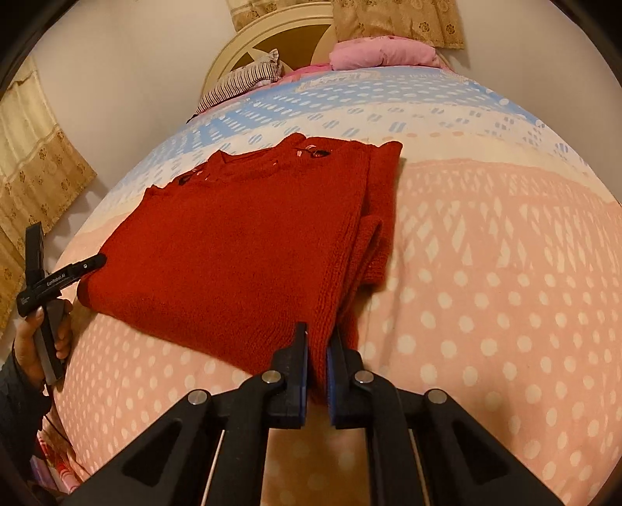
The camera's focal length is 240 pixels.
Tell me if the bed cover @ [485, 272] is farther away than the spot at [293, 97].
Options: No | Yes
No
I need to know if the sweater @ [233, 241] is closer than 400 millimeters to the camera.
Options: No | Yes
Yes
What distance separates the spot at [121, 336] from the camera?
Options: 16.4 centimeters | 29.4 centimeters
16.4 centimeters
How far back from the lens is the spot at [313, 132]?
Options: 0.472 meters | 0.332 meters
0.332 meters
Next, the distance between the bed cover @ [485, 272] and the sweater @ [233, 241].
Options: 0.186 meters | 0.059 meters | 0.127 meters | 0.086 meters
0.186 meters
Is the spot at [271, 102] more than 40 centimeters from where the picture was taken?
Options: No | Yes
Yes
